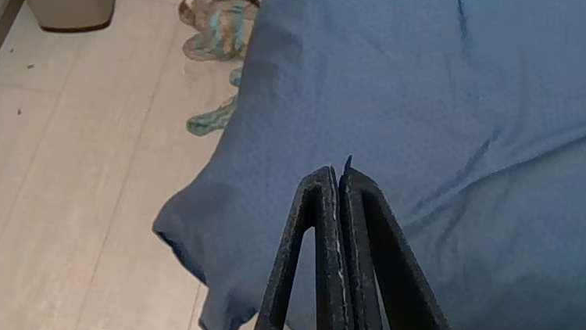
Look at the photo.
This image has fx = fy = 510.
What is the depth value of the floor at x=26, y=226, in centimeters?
It's about 103.9 centimeters away.
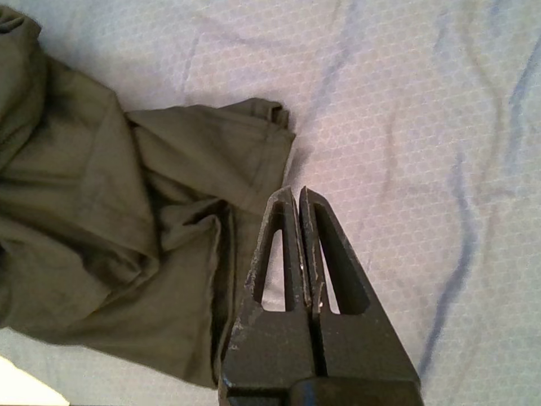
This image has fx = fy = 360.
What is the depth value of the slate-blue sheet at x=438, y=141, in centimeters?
It's about 24.5 centimeters away.
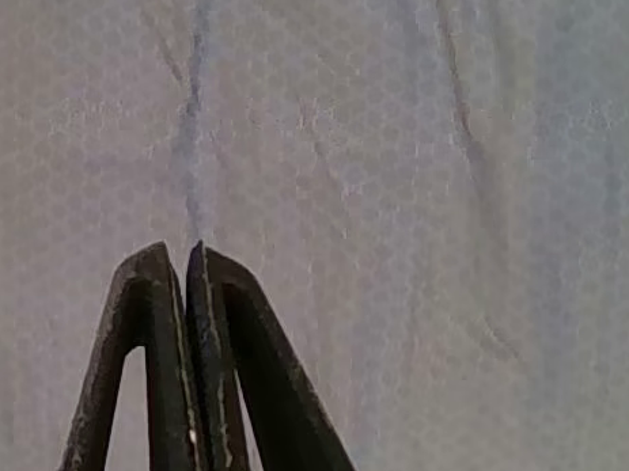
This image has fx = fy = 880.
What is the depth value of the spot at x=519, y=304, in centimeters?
It's about 35.8 centimeters away.
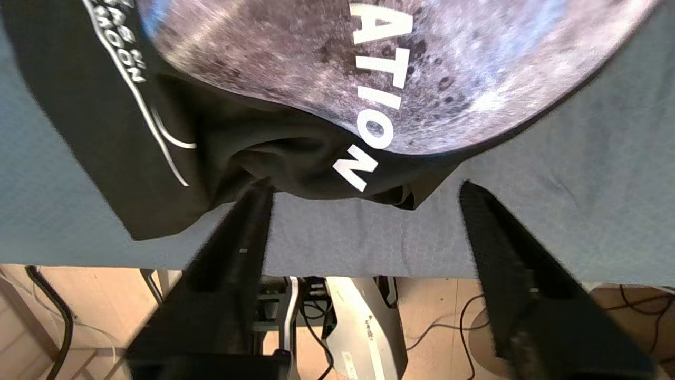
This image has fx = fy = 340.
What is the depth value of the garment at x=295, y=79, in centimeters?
It's about 12.5 centimeters away.
